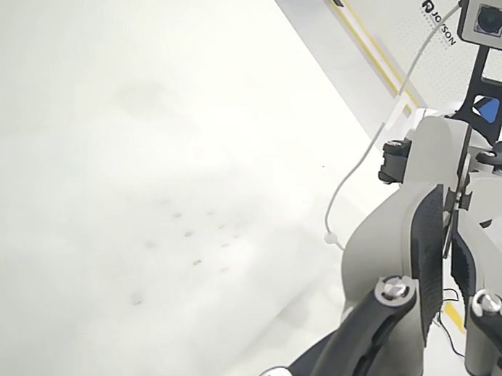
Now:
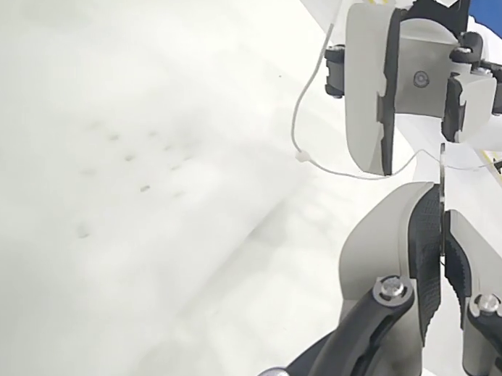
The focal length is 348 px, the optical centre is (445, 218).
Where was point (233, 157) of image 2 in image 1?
[275, 237]
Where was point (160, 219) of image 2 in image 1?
[205, 292]
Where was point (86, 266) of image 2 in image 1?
[133, 332]
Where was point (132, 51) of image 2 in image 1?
[203, 142]
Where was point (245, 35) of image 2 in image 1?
[297, 131]
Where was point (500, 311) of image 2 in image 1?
on the gripper
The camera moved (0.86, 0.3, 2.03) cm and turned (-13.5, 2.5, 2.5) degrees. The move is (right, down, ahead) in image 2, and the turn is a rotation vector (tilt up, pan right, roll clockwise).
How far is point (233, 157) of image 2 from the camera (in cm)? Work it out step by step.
Same point in image 1: (275, 237)
Lens distortion: too large to triangulate
Depth: about 32.1 cm
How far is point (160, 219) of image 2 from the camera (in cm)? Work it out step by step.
Same point in image 1: (205, 292)
Lens distortion: too large to triangulate
Depth: about 24.5 cm
